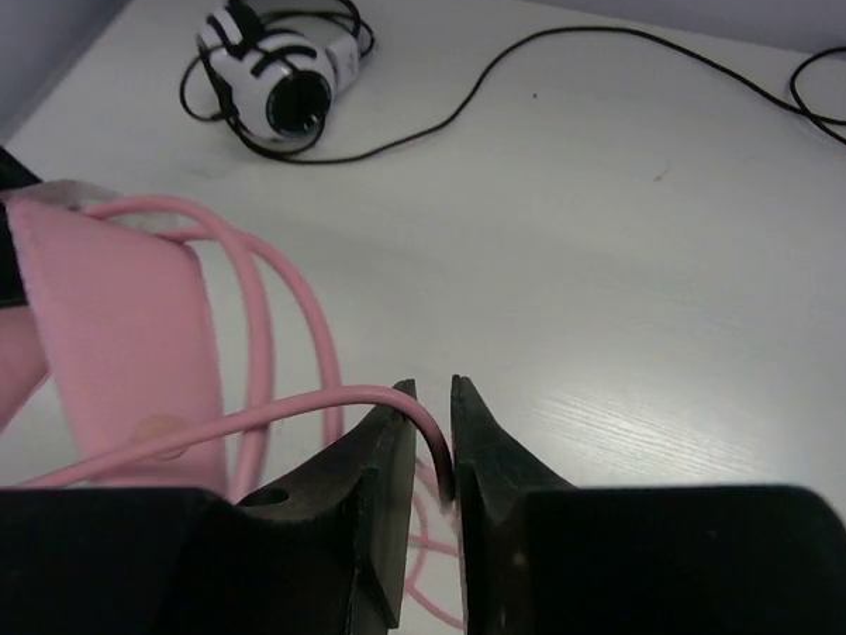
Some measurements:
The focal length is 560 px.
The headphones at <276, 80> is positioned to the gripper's left.
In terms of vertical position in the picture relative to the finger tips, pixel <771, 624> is further down.
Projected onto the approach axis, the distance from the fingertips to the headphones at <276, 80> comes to 38 centimeters.
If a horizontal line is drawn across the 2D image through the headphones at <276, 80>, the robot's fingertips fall below it.
